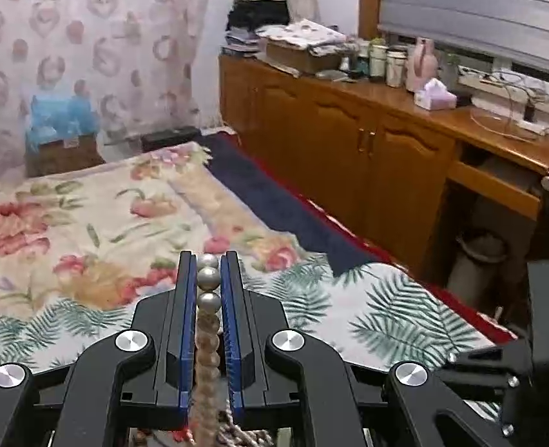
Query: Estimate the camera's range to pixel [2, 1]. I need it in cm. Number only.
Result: 131.5
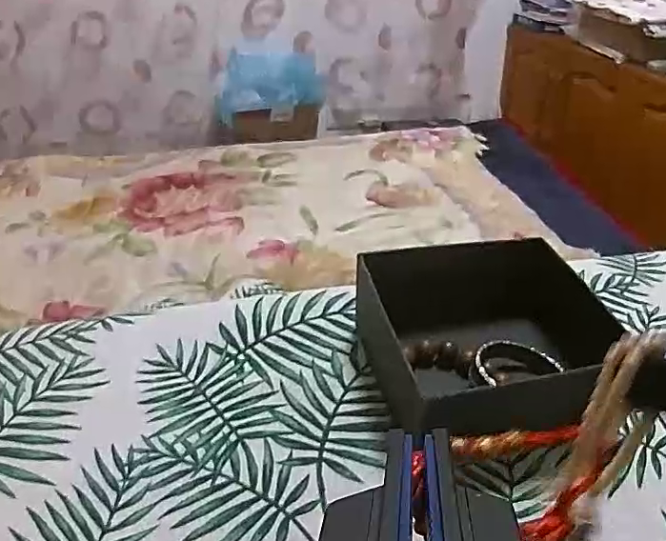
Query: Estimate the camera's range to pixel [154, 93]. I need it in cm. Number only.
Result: 198.3
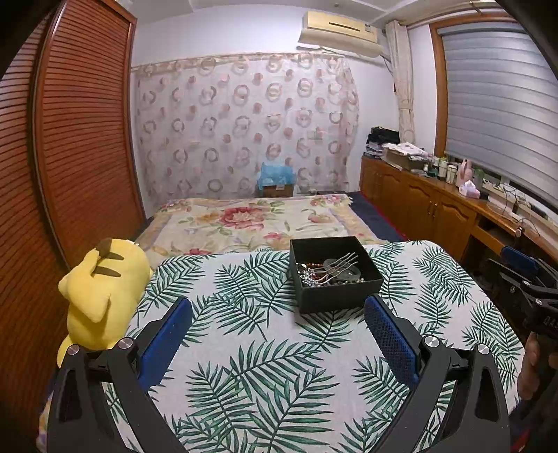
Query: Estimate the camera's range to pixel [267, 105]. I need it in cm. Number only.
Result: 180.2
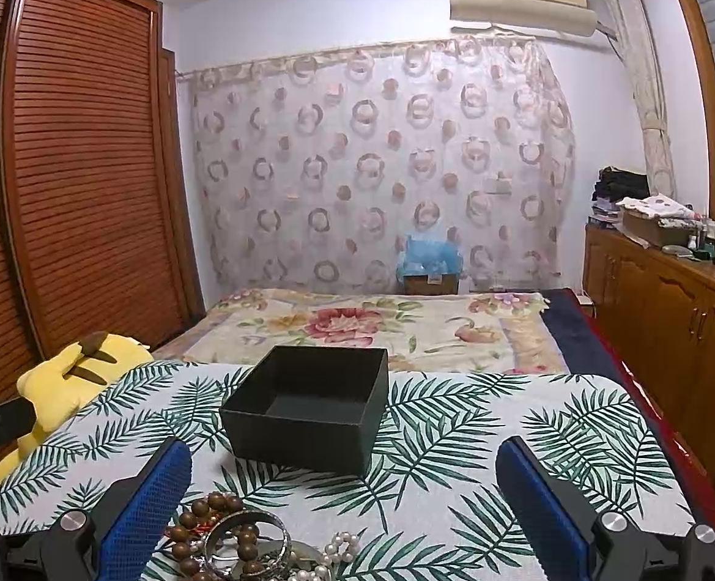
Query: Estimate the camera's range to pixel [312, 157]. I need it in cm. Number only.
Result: 212.3
